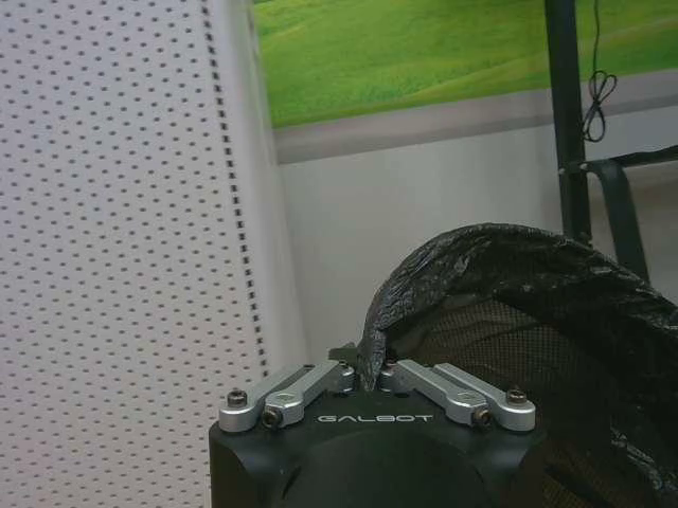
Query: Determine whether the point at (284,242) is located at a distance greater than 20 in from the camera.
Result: yes
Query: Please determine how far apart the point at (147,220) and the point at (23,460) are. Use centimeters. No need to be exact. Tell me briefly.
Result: The distance of the point at (147,220) from the point at (23,460) is about 33 cm.
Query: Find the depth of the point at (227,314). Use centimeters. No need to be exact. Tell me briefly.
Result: The distance between the lens and the point at (227,314) is 49 cm.
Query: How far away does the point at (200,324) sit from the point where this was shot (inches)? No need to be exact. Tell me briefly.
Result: In camera coordinates, the point at (200,324) has a depth of 19 in.
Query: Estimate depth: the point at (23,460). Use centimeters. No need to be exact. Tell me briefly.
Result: The distance between the lens and the point at (23,460) is 50 cm.
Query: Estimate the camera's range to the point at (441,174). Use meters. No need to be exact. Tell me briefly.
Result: Measured from the camera, the point at (441,174) is 1.00 m away.
